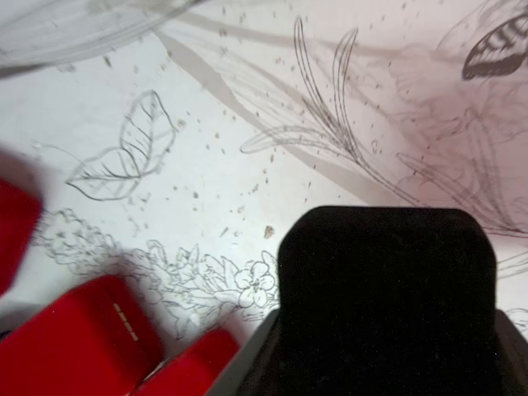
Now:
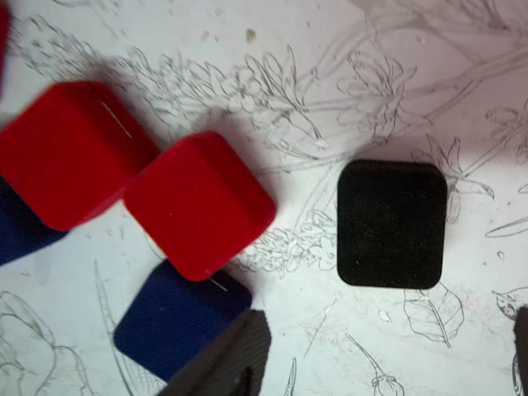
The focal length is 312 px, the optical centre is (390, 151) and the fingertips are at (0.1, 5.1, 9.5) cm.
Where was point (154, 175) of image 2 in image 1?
[151, 395]
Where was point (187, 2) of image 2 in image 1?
[212, 200]
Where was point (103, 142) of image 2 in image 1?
[106, 353]
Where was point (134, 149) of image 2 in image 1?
[137, 355]
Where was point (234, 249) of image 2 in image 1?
out of view
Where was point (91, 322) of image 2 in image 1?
out of view
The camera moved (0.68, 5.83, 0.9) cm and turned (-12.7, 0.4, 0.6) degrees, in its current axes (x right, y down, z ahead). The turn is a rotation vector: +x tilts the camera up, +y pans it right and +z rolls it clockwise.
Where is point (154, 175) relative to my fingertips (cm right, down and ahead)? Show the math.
Match in image 1: (151, 395)
Lens distortion: small, but non-square pixels can throw off triangulation
Estimated depth ≈ 15.1 cm
Right of the camera = (x − centre x) × depth / focal length = (154 − 390) × 15.1 / 312 = -11.4 cm
Down from the camera = (y − centre y) × depth / focal length = (175 − 151) × 15.1 / 312 = 1.2 cm
Offset = (right, down, depth) − fingertips = (-11.4, 1.2, 15.1) − (0.1, 5.1, 9.5) = (-11.5, -3.9, 5.6) cm
Would the fingertips close on that exact spot? no
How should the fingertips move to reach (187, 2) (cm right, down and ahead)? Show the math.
Match in image 1: (212, 200)
Lens distortion: small, but non-square pixels can throw off triangulation
Estimated depth ≈ 15.8 cm
Right of the camera ≈ -10.3 cm
Down from the camera ≈ -7.0 cm
Offset = (right, down, depth) − fingertips = (-10.3, -7.0, 15.8) − (0.1, 5.1, 9.5) = (-10.4, -12.1, 6.3) cm
Would the fingertips close on that exact spot? no
